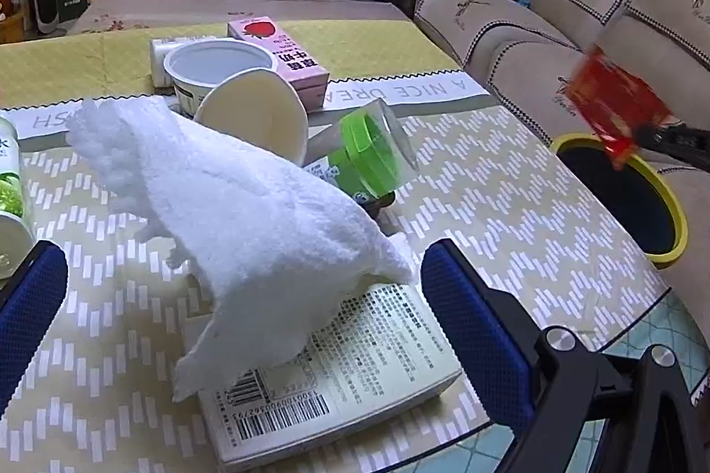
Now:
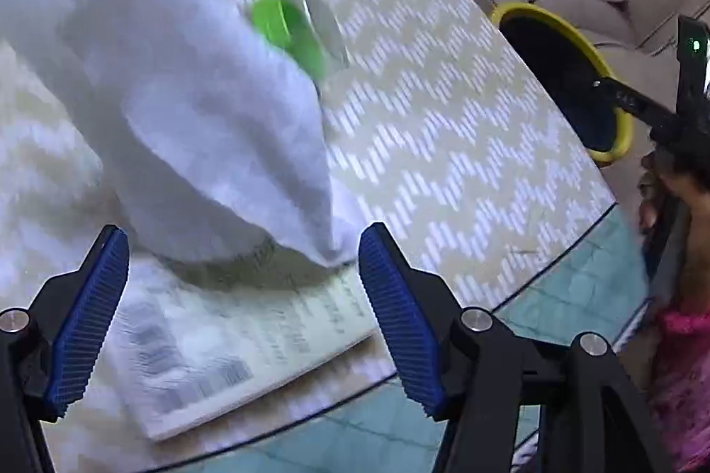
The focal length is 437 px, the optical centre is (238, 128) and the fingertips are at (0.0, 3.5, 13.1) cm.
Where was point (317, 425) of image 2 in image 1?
out of view
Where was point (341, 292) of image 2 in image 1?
[413, 347]
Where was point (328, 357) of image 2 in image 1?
[401, 404]
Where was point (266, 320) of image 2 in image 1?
[344, 364]
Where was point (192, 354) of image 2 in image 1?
[274, 387]
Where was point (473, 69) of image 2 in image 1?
[530, 186]
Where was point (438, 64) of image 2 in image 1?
[498, 183]
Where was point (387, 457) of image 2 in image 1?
out of view
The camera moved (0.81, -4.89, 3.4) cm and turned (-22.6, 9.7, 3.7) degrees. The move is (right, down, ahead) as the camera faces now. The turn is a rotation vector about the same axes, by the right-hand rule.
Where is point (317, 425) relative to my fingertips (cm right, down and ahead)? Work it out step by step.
Match in image 1: out of view, so can't triangulate
Depth by eye ≈ 16.2 cm
Right of the camera ≈ 3.6 cm
Down from the camera ≈ 13.5 cm
From the fingertips = (right, down, depth) − fingertips = (3.6, 13.5, 16.2) − (0.0, 3.5, 13.1) = (3.6, 10.0, 3.1) cm
Between the fingers? no
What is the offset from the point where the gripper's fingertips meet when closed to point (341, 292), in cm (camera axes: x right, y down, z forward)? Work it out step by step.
Match in image 1: (413, 347)
Lens distortion: too large to triangulate
Depth by eye ≈ 17.0 cm
Right of the camera ≈ 4.3 cm
Down from the camera ≈ 6.9 cm
From the fingertips = (right, down, depth) − fingertips = (4.3, 6.9, 17.0) − (0.0, 3.5, 13.1) = (4.3, 3.4, 3.9) cm
Between the fingers? no
